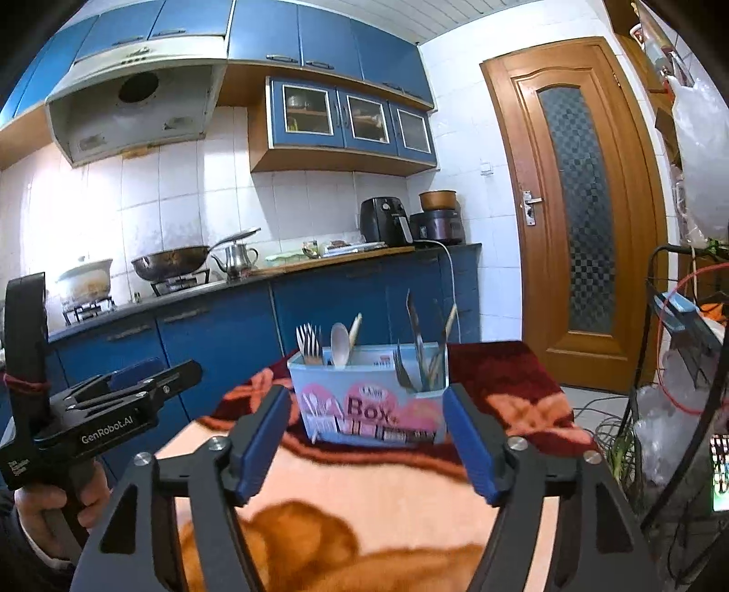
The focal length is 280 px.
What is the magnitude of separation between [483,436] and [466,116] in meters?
1.838

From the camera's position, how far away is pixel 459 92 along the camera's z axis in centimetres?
125.6

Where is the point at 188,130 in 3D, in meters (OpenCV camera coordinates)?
(-0.815, -0.854, 0.880)

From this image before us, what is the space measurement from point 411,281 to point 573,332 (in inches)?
35.57

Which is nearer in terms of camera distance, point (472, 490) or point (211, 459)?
point (211, 459)

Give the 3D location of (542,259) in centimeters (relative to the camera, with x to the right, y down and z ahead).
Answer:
(89.2, -28.4, 118.2)

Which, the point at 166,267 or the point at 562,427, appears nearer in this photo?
the point at 562,427

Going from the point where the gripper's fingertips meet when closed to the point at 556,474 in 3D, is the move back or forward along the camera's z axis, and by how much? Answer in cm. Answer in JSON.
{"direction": "back", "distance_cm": 6.8}

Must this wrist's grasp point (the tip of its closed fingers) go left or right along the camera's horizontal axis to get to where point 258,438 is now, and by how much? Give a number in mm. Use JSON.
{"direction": "left", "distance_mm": 36}

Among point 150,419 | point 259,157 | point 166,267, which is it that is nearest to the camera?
point 150,419

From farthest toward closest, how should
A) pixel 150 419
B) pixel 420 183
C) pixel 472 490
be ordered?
1. pixel 420 183
2. pixel 472 490
3. pixel 150 419

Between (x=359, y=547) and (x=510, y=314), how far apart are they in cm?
158.8

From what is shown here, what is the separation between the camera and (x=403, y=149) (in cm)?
137.6

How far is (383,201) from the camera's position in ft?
4.361

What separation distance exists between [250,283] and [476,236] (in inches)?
51.91

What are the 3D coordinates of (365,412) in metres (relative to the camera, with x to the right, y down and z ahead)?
(0.000, 0.111, 0.311)

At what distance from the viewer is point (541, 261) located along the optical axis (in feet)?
3.914

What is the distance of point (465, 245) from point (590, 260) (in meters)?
0.698

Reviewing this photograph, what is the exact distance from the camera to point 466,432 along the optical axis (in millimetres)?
87

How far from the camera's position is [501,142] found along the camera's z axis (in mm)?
1204

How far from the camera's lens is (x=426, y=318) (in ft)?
4.351

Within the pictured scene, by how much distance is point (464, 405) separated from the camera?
0.097 metres

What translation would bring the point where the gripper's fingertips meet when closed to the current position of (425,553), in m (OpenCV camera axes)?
(0.048, 0.156, 0.033)

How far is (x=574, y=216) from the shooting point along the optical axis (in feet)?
3.296

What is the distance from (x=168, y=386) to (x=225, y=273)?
1.161 meters

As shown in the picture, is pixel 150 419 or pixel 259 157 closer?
pixel 150 419

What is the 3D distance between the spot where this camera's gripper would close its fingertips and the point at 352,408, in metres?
0.197
